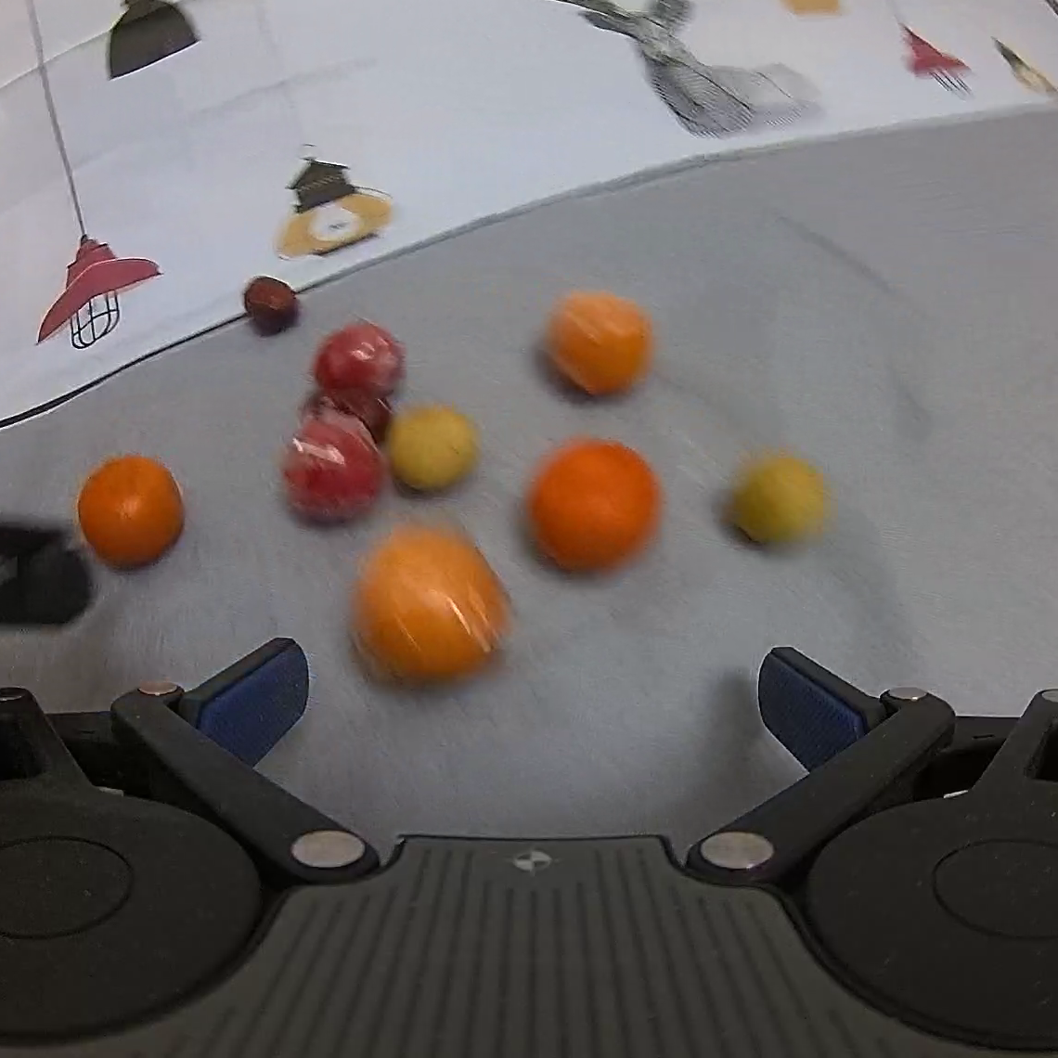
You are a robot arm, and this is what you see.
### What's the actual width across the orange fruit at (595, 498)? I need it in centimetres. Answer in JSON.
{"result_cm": 3.6}

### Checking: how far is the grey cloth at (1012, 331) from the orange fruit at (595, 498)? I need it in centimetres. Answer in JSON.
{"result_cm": 20.6}

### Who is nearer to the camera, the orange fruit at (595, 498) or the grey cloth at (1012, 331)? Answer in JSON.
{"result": "orange fruit"}

